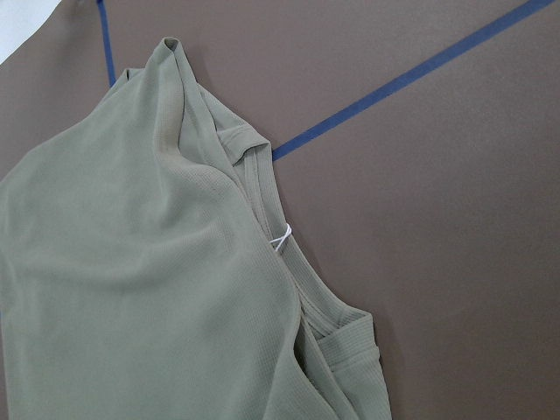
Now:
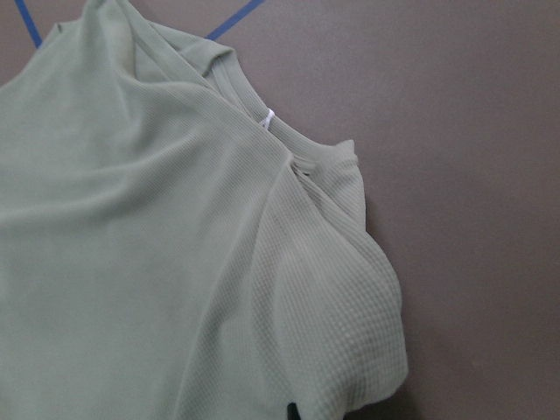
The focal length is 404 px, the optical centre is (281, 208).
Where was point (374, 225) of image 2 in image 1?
out of view
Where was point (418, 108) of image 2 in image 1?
[501, 343]
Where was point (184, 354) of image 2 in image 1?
out of view
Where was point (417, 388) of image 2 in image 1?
out of view
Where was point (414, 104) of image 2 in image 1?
[496, 334]
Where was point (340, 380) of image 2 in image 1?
out of view
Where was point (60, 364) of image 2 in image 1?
out of view
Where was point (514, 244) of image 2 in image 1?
out of view
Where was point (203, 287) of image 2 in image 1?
out of view
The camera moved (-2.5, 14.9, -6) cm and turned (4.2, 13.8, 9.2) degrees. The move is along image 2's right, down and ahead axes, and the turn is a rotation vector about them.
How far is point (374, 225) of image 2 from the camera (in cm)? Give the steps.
In image 1: out of view, so can't triangulate
Depth ~ 28.6 cm
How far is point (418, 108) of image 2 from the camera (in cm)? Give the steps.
In image 1: (501, 343)
Lens distortion: small
Corrected for the turn = (501, 343) rotated by (-4.2, -13.8, -9.2) degrees = (410, 334)
Disparity in y = 334 - 108 = 226 px
Pixels from centre = 334 - 208 = 126 px
Depth = (focal length * move down - pixels from centre * move ahead) / disparity = (404 * 14.9 - 126 * (-6)) / 226 = (6019.6 - (-756)) / 226 = 6775.6 / 226 = 30.0 cm
